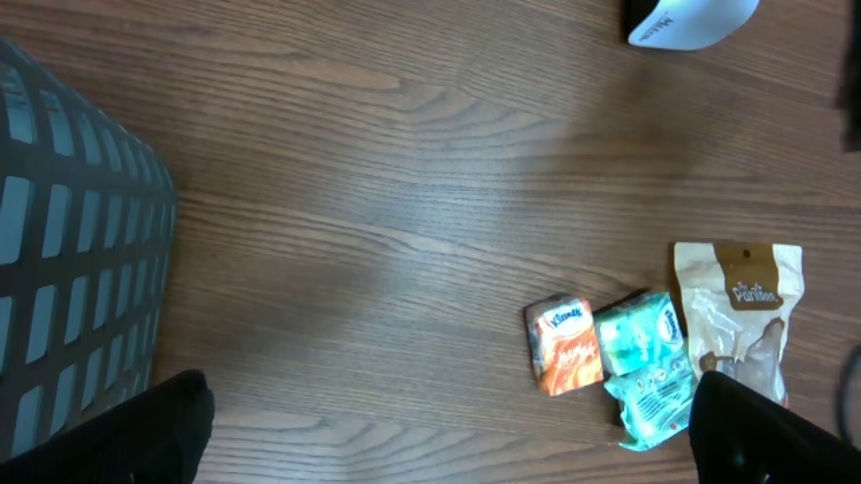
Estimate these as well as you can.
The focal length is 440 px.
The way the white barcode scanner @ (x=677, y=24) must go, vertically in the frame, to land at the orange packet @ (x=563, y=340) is down.
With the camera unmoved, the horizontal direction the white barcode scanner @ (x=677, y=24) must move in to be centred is left.
